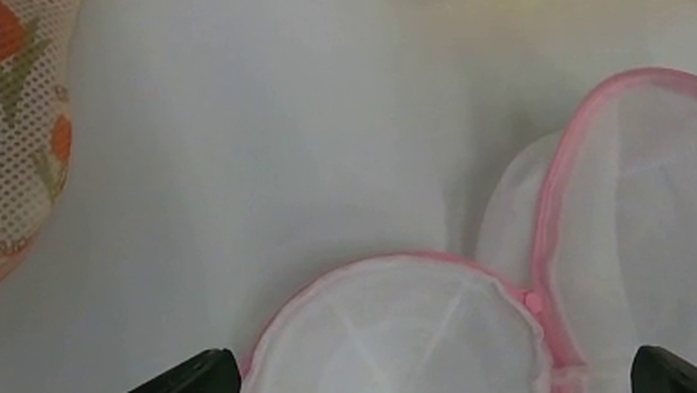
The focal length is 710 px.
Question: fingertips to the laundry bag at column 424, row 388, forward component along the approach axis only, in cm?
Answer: 11.0

